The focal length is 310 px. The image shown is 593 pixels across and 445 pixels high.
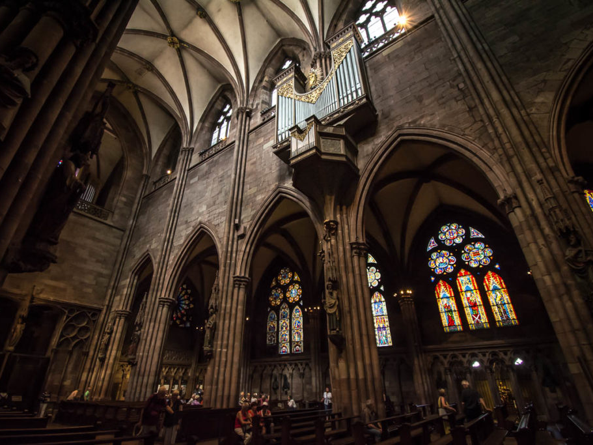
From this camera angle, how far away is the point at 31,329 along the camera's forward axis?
11.7 meters

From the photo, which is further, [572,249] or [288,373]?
[288,373]

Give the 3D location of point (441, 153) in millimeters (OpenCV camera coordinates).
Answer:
(4250, -2035, 9281)

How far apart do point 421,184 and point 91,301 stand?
1400 cm

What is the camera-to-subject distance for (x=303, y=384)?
1295cm

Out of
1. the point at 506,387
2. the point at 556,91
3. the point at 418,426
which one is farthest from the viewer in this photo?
the point at 506,387

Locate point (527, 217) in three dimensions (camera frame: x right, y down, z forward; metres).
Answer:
(3.76, -0.08, 5.18)

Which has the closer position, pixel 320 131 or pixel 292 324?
pixel 320 131

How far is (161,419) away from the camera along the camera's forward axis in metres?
4.22

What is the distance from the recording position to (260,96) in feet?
44.0

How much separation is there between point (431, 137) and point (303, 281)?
8.92 metres

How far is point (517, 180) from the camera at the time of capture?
5420 millimetres

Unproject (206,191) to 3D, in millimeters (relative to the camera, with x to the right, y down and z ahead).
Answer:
(-3662, -1266, 12460)

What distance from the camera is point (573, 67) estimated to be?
5640 millimetres

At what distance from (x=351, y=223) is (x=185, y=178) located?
9136 millimetres

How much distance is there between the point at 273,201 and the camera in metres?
9.72

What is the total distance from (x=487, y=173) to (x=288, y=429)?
553 cm

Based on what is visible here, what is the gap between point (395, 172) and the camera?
9.78 meters

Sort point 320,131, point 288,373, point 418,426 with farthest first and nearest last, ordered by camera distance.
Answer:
point 288,373 → point 320,131 → point 418,426

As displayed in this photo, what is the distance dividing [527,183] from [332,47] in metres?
7.39

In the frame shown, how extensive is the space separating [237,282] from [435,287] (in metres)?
7.46

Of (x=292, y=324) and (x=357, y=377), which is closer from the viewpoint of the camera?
(x=357, y=377)

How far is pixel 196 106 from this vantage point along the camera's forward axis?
1539 centimetres
